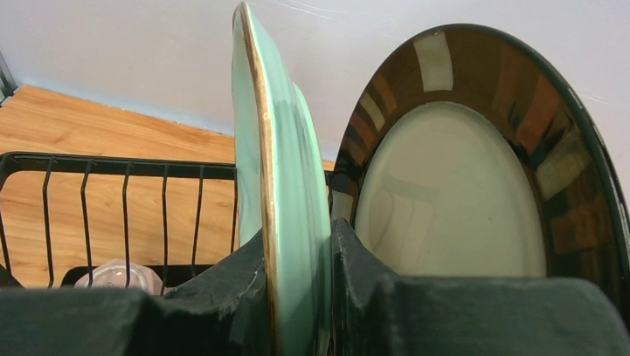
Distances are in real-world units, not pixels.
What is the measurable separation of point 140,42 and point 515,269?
540 millimetres

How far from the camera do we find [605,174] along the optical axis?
0.298ft

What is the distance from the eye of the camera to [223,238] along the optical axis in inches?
19.85

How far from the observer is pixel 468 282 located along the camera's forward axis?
0.03 m

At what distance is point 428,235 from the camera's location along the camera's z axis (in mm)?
187

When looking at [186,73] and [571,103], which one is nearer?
[571,103]

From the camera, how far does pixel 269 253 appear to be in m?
0.09

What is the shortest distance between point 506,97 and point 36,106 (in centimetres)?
65.4

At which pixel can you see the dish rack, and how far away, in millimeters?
[90, 163], 235 millimeters

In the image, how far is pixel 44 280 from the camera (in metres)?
0.42

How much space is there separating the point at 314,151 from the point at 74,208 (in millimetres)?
474

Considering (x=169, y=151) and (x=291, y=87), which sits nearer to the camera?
(x=291, y=87)

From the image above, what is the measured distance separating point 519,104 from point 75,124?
61.1 centimetres

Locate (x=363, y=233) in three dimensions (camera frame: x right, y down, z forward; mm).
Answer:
(33, 38, 254)

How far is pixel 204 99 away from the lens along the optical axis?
0.58 metres

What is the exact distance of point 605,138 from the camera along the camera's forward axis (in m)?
0.55

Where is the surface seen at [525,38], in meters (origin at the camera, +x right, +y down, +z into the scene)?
(0.260, -0.172, 0.451)

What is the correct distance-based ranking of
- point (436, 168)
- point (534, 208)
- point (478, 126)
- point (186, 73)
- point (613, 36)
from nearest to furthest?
point (534, 208), point (478, 126), point (436, 168), point (613, 36), point (186, 73)
